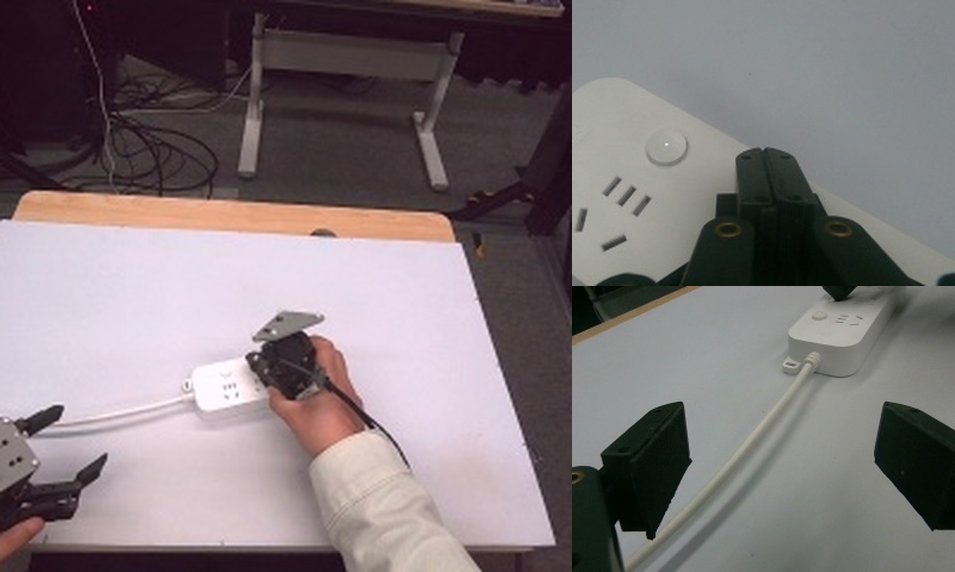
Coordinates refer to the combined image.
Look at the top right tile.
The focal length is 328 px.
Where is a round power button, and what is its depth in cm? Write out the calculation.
Position in the image: (665, 147)
Edges: (646, 147), (686, 147)
Apparent span = 686 - 646 = 40 px
Physical span: about 1.4 cm
Depth = focal length * physical span / apparent span = 328 * 1.4 / 40 = 11.5 cm
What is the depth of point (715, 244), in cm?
6.6
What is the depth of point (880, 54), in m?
0.187
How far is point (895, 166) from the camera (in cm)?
15.4
